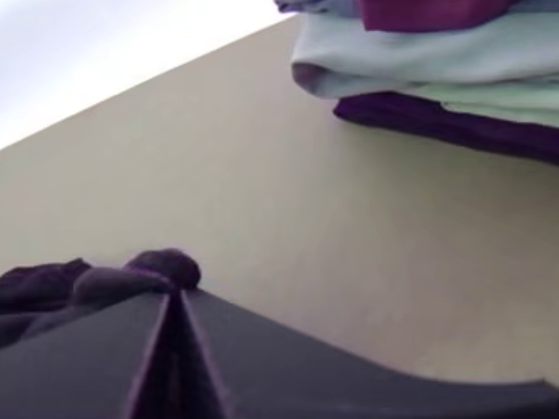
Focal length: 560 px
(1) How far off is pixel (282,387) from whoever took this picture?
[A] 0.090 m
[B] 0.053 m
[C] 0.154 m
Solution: B
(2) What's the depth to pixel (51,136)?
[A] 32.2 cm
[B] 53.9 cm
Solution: B
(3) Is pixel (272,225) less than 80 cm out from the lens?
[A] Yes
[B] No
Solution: A
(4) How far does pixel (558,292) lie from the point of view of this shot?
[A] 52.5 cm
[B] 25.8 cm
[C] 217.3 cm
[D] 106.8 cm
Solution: B
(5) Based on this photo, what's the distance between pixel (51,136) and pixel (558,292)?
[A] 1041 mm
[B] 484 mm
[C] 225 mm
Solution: B
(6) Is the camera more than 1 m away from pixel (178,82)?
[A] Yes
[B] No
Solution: B
